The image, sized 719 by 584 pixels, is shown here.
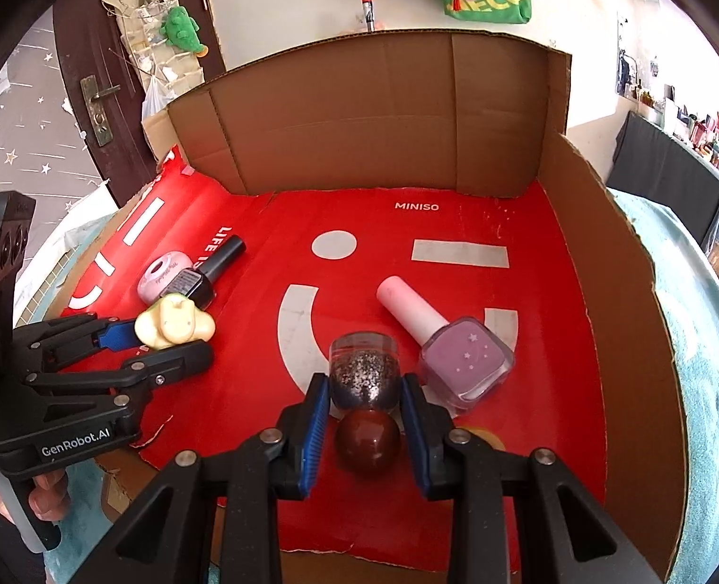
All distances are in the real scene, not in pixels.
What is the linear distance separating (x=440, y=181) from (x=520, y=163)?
71 millimetres

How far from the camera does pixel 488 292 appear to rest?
0.528 feet

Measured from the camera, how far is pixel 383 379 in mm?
107

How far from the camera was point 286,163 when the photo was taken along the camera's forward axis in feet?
0.82

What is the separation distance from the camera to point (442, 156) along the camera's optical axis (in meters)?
0.21

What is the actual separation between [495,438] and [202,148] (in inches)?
13.58

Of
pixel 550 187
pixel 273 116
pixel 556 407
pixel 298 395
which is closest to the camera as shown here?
pixel 556 407

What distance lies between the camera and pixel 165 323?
0.13 m

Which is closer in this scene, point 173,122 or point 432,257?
point 432,257

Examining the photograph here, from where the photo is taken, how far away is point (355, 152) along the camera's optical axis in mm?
225

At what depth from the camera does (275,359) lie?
0.15 m

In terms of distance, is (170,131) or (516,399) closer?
(516,399)

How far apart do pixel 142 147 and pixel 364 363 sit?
1075 mm

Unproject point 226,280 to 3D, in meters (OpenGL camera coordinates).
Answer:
(-0.098, 0.009, -0.199)

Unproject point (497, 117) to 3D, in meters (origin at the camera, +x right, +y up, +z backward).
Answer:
(0.099, 0.129, -0.167)

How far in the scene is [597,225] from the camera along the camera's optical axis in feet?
0.33

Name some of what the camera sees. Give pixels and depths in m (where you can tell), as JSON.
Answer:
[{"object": "lilac nail polish bottle", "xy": [462, 359], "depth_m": 0.114}, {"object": "teal cloth", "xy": [704, 359]}, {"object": "dark red round cap", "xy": [367, 444], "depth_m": 0.091}, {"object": "toy", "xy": [174, 328], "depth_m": 0.130}]

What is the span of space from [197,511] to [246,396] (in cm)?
9.2
